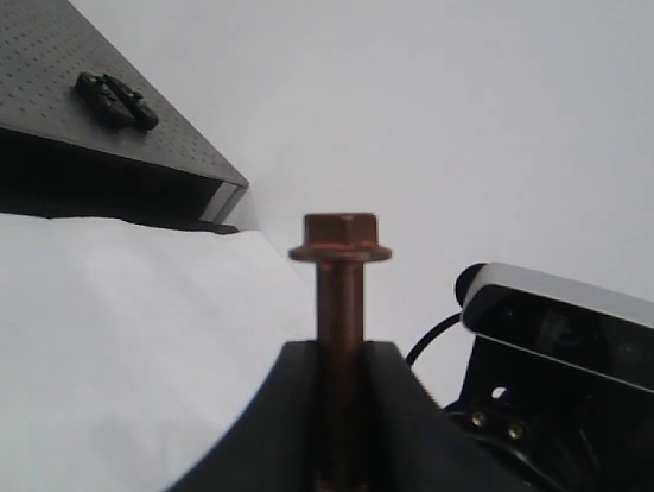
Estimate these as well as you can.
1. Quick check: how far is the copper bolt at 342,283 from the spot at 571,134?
66.5 centimetres
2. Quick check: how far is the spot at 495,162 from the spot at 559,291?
55.2 centimetres
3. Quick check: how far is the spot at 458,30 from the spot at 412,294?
34.8 centimetres
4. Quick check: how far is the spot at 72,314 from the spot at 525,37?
58.9 centimetres
